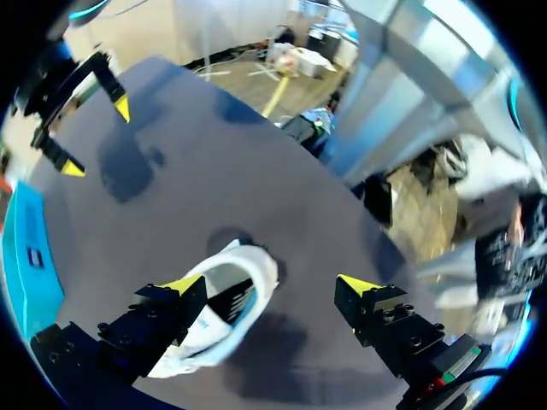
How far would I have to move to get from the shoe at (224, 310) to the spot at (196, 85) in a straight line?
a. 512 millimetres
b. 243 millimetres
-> a. 512 millimetres
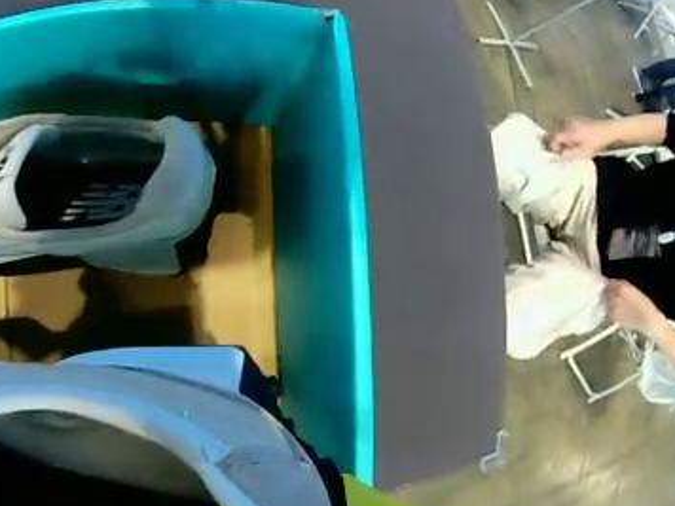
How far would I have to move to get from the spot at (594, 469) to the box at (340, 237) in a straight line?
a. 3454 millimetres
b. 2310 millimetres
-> b. 2310 millimetres
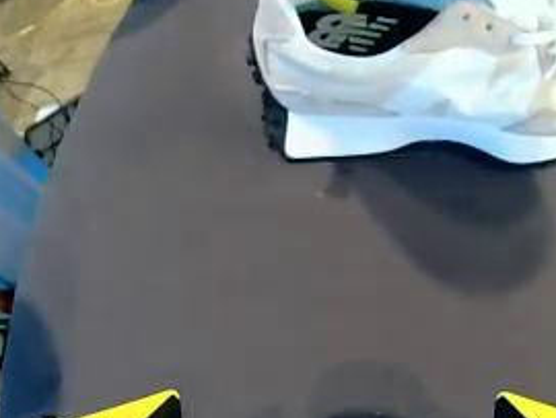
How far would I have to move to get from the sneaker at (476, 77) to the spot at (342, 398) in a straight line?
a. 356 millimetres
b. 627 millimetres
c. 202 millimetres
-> c. 202 millimetres
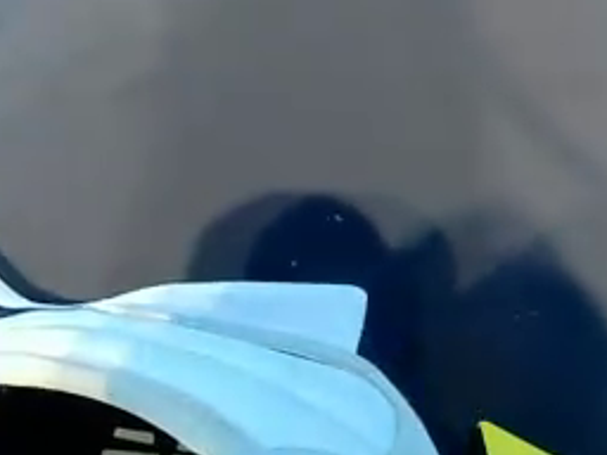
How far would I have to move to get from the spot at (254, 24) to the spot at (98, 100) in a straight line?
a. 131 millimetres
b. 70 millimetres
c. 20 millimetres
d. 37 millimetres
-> b. 70 millimetres
